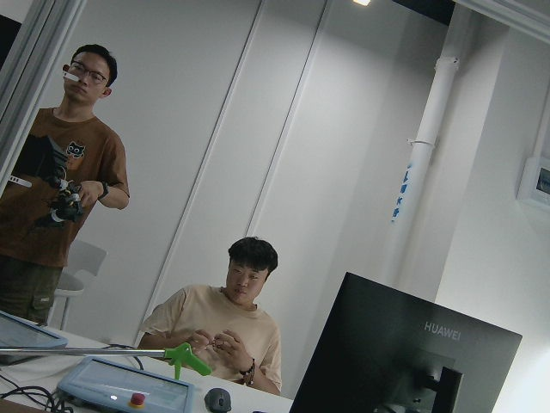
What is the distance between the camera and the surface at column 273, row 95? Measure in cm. 268.2cm
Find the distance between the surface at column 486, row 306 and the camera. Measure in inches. 81.0in
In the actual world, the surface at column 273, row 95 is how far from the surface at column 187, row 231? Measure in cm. 106.5cm
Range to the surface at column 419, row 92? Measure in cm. 284.4cm
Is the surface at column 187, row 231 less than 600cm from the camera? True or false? true
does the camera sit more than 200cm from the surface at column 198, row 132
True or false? true
